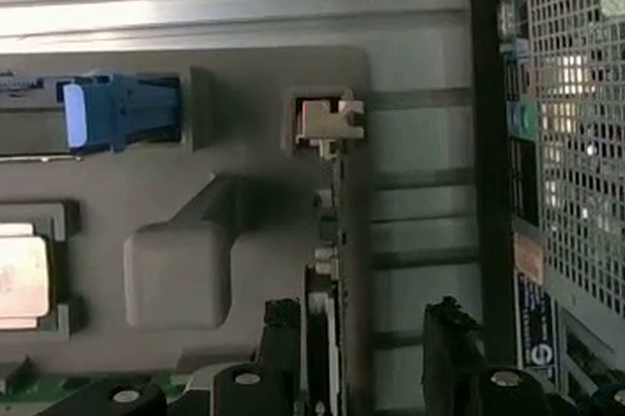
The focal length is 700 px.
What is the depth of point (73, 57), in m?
0.34
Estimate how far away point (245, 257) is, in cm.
34.1
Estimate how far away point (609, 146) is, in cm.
22.0
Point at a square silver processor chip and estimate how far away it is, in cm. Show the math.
Location: (2, 269)
Edges: (3, 223), (3, 328)
Span in the image = 328 − 223 = 105 px
Physical span ≈ 4.9 cm
Distance = focal length × physical span ÷ span in the image = 700 × 4.9 ÷ 105 = 32.7 cm
